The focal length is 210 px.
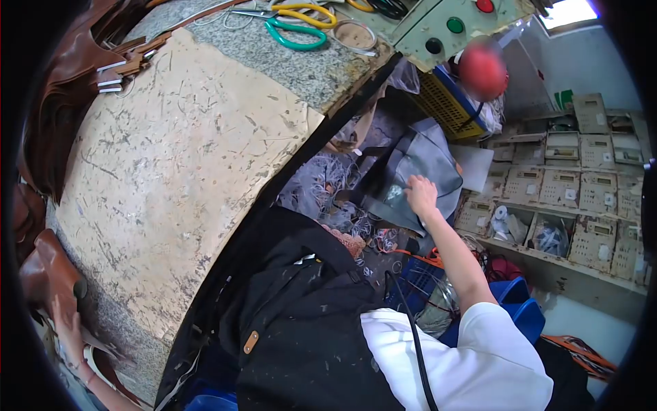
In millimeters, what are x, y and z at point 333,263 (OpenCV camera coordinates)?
(0, 94, 361)

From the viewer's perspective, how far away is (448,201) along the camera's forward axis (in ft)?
1.904

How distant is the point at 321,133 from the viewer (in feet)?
1.095

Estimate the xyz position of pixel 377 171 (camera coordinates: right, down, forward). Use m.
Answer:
(0.131, -0.114, 0.618)

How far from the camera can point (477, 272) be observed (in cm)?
30.1

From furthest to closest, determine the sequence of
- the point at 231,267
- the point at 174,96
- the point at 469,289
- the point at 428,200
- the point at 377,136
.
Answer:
1. the point at 377,136
2. the point at 428,200
3. the point at 231,267
4. the point at 469,289
5. the point at 174,96

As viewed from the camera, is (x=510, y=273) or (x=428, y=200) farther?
(x=510, y=273)

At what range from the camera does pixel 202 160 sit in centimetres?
23.3

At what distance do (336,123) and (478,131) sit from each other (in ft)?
3.184

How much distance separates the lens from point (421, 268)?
1010 mm

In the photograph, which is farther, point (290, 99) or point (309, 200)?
point (309, 200)

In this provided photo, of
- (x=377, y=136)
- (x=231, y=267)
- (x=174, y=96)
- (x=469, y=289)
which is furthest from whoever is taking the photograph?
(x=377, y=136)

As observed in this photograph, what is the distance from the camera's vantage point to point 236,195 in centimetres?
25.0

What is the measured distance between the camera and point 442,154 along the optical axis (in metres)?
0.577

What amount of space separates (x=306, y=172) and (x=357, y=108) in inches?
20.94

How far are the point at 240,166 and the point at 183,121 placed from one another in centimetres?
11.4

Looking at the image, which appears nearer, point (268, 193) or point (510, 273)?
point (268, 193)

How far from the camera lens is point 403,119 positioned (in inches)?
43.05

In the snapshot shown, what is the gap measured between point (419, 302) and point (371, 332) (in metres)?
0.812

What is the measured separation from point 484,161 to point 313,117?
41.93 inches

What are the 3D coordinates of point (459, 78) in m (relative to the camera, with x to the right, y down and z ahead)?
(0.586, -0.610, 0.708)

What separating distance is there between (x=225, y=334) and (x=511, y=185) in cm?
117.0

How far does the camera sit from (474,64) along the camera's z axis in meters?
0.636
